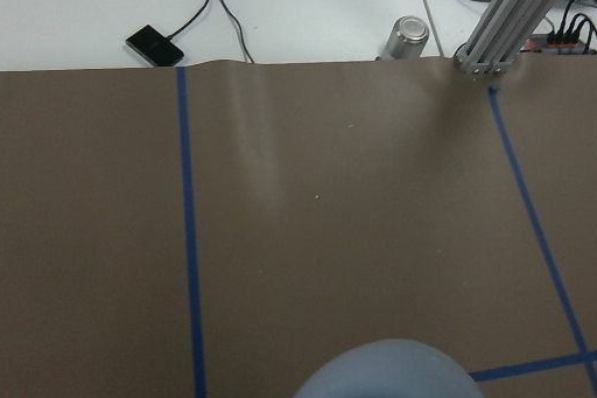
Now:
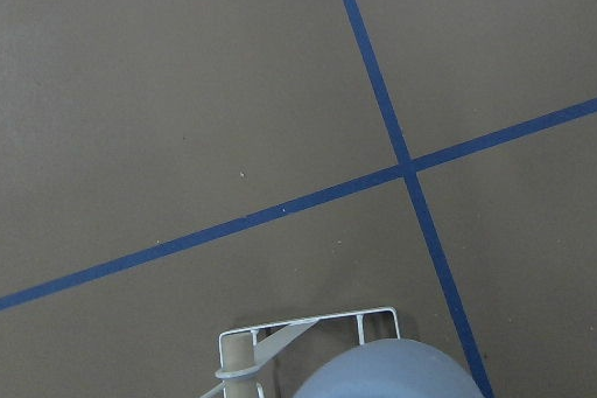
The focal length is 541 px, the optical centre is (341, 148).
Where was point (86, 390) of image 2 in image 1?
out of view
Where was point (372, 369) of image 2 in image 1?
moved
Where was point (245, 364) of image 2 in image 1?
out of view
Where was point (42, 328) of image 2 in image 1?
out of view
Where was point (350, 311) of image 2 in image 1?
out of view
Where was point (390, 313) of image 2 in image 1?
out of view
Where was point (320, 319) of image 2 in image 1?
out of view
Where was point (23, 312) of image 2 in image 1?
out of view
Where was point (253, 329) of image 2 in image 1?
out of view
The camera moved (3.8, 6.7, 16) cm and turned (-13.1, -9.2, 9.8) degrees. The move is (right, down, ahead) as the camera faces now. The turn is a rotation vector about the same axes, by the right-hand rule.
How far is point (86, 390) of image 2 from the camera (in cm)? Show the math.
In image 1: out of view, so can't triangulate
Estimated depth ≈ 41.9 cm
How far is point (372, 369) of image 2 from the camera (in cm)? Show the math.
In image 1: it moved, so can't triangulate
Estimated depth ≈ 21.0 cm
